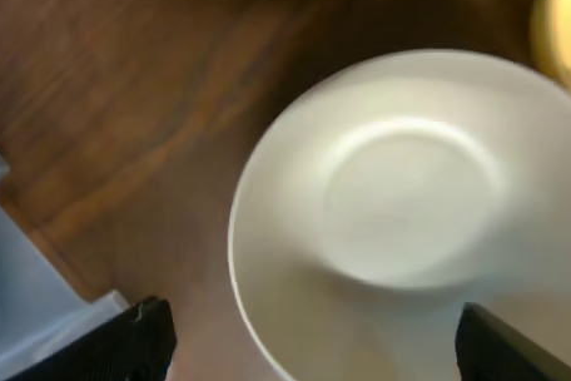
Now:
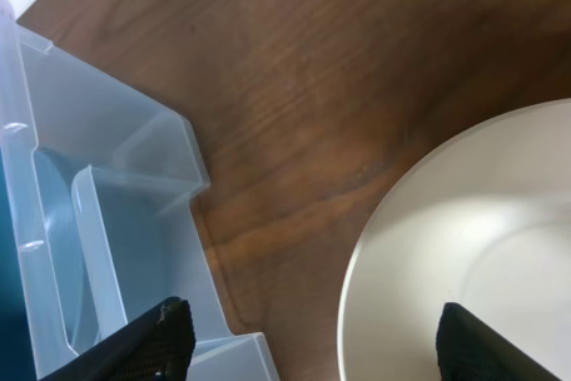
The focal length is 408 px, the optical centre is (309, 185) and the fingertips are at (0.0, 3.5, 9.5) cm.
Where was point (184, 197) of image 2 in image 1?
out of view
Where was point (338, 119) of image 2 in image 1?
[129, 74]
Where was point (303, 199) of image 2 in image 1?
[116, 162]
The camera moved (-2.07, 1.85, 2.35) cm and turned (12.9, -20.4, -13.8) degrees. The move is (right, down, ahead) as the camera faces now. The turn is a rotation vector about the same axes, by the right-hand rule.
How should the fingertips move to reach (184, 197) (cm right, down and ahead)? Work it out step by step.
Match in image 1: out of view, so can't triangulate
Estimated depth ≈ 27.3 cm
Right of the camera = (x - centre x) × depth / focal length = (184 - 309) × 27.3 / 408 = -8.4 cm
Down from the camera = (y - centre y) × depth / focal length = (197 - 185) × 27.3 / 408 = 0.8 cm
From the fingertips = (right, down, depth) - fingertips = (-8.4, 0.8, 27.3) - (0.0, 3.5, 9.5) = (-8.4, -2.7, 17.8) cm
Between the fingers? no
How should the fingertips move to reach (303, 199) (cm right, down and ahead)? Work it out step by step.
Match in image 1: (116, 162)
Lens distortion: small
Corrected for the turn = (116, 162) rotated by (-12.9, 20.4, 13.8) degrees = (272, 227)
Shift in x = 272 - 303 = -31 px
Pixels from centre = 272 - 309 = -37 px
Depth = (focal length × move right - pixels from centre × move ahead) / shift = (408 × (-2.07) - (-37) × 2.35) / (-31) = (-844.56 - (-86.95)) / (-31) = -757.61 / (-31) = 24.4 cm
Right of the camera = (x - centre x) × depth / focal length = (303 - 309) × 24.4 / 408 = -0.4 cm
Down from the camera = (y - centre y) × depth / focal length = (199 - 185) × 24.4 / 408 = 0.8 cm
From the fingertips = (right, down, depth) - fingertips = (-0.4, 0.8, 24.4) - (0.0, 3.5, 9.5) = (-0.4, -2.7, 14.9) cm
Between the fingers? no
